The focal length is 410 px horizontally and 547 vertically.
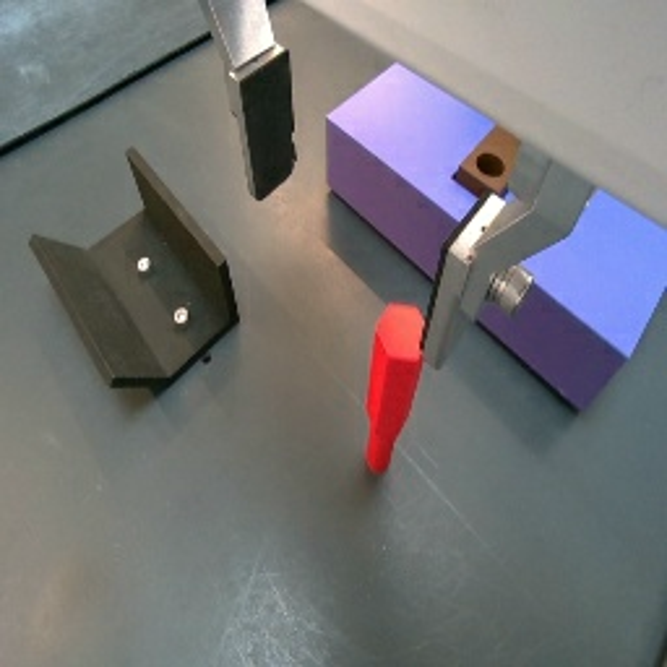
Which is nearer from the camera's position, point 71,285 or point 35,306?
point 71,285

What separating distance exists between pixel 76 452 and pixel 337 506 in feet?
0.53

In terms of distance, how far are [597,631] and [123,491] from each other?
264 mm

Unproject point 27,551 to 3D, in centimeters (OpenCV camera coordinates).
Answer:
(-16.6, 9.1, 22.4)

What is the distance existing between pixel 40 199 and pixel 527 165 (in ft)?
1.29

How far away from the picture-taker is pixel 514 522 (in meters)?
0.23

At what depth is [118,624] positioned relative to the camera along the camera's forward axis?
0.683ft

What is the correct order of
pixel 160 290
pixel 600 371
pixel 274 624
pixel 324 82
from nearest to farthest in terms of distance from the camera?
pixel 274 624
pixel 600 371
pixel 160 290
pixel 324 82

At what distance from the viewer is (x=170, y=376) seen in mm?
263

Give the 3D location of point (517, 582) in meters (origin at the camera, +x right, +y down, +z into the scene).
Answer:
(0.103, 0.100, 0.216)

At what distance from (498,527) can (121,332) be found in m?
0.25

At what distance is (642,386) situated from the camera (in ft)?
0.87

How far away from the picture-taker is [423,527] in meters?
0.23

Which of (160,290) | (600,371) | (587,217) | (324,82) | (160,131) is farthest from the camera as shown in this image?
(324,82)

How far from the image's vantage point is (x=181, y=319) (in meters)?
0.28

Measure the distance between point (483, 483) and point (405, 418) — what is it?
0.260 ft

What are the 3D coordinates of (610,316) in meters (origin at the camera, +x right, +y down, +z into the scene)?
(0.159, -0.007, 0.224)

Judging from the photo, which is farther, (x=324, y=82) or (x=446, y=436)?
(x=324, y=82)

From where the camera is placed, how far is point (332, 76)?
0.42 m

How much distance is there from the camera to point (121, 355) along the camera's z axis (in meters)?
0.25

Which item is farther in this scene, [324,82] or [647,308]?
[324,82]

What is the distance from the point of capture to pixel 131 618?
210 mm

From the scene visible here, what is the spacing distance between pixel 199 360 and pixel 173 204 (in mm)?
81
